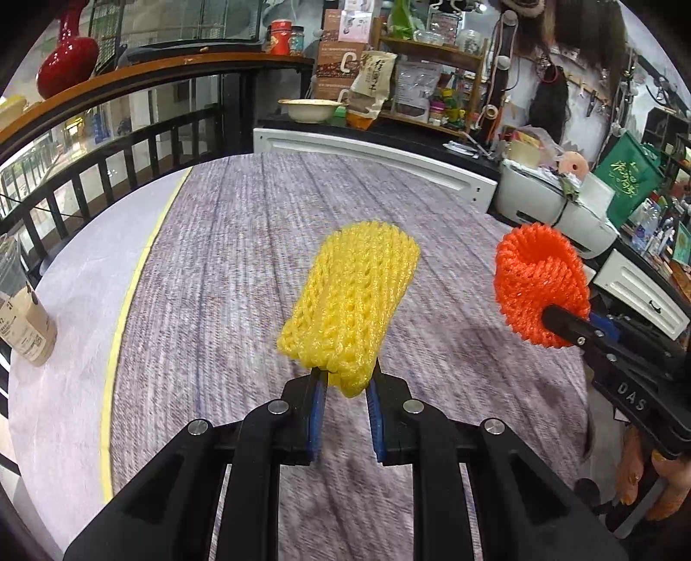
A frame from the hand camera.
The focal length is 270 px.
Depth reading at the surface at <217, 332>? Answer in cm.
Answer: The distance between the lens and the surface at <217, 332> is 20.1 cm.
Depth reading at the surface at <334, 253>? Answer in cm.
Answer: The distance between the lens and the surface at <334, 253> is 12.8 cm.
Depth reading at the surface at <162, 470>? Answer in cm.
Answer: The distance between the lens and the surface at <162, 470> is 4.5 cm.
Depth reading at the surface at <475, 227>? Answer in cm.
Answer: The distance between the lens and the surface at <475, 227> is 38.0 cm.
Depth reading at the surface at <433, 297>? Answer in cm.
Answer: The distance between the lens and the surface at <433, 297> is 25.7 cm.
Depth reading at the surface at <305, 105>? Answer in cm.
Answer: The distance between the lens and the surface at <305, 105> is 63.9 cm.
